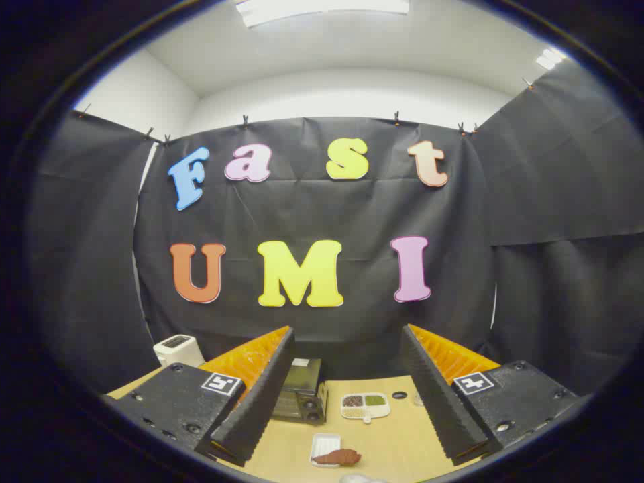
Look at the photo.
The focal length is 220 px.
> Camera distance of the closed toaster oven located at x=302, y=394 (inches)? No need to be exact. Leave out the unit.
16
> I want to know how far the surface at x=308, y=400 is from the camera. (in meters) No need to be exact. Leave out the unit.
0.39
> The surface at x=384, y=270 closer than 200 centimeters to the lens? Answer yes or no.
yes
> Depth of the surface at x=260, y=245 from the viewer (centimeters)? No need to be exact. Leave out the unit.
89
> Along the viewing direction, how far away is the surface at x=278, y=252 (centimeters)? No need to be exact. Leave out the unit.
88
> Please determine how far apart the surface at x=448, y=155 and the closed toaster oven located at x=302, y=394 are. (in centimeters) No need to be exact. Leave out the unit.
122
